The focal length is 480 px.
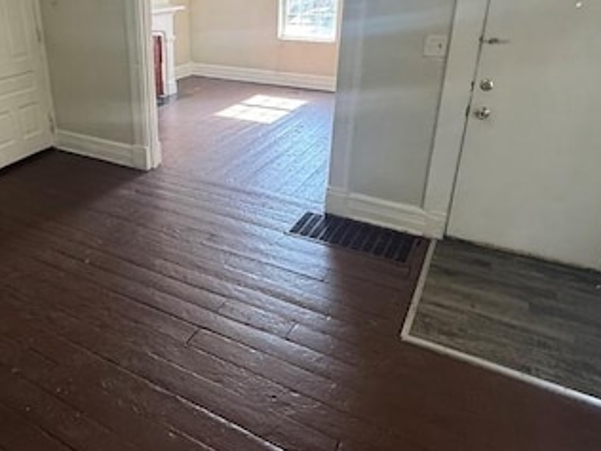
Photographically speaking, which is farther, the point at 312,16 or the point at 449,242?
the point at 312,16

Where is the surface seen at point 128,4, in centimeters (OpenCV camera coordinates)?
(-127, -164, 325)

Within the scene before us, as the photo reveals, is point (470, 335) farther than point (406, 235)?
No

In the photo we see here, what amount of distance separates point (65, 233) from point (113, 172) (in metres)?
1.03

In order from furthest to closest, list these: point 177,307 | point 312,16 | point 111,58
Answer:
point 312,16 → point 111,58 → point 177,307

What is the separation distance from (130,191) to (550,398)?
9.01 feet

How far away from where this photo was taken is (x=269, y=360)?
7.09 feet

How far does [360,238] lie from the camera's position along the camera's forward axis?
124 inches

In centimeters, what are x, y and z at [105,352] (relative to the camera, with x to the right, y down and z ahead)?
(-87, 55, 208)

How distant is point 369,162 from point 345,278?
82 cm

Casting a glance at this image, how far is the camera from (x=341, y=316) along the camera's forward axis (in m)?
2.47

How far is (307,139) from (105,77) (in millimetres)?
2042

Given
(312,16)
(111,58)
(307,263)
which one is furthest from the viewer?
(312,16)

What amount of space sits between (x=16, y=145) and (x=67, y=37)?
102cm

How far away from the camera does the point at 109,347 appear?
83.0 inches

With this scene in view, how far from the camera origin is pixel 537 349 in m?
2.42

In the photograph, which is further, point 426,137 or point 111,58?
point 111,58

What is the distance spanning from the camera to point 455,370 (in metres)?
2.26

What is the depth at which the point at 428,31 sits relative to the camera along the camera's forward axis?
8.94ft

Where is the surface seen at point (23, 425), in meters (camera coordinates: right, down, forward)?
(-1.03, 0.74, 1.73)

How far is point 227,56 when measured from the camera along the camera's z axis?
7.18m

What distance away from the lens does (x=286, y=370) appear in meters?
2.13

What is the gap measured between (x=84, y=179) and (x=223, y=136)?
5.30 ft
